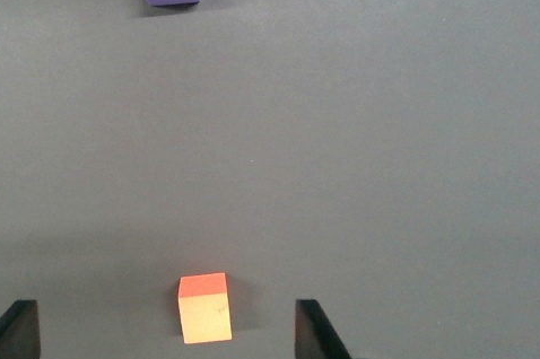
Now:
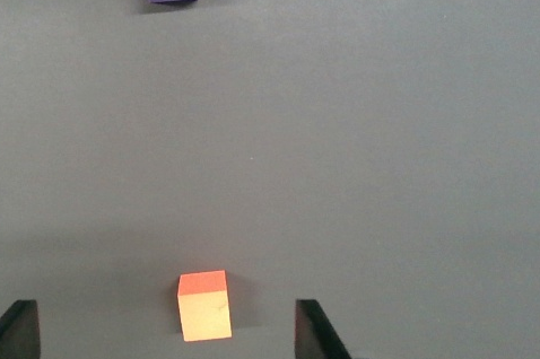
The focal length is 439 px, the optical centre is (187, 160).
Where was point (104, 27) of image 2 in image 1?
[105, 30]
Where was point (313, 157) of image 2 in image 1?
[313, 160]
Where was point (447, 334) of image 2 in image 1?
[448, 337]
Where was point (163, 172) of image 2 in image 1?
[163, 174]
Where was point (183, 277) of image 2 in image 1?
[183, 279]
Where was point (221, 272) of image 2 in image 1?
[222, 274]
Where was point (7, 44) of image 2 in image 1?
[8, 47]
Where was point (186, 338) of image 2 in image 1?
[187, 340]
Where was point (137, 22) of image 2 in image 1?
[137, 25]
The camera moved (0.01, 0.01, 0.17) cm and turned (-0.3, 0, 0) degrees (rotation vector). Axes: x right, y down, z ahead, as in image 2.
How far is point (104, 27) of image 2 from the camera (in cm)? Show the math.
Match in image 1: (105, 30)
Lens distortion: small
Without the rotation = (105, 30) rotated by (0.3, 0, 0) degrees = (105, 27)
Shift in x = 105 − 104 = 1 px, too small to triangulate
Depth by eye ≈ 54.4 cm
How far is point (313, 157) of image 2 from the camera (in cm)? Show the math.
Match in image 1: (313, 160)
Lens distortion: small
Without the rotation = (313, 160) rotated by (0.3, 0, 0) degrees = (313, 158)
Shift in y = 158 − 157 = 1 px, too small to triangulate
Depth by eye ≈ 56.2 cm
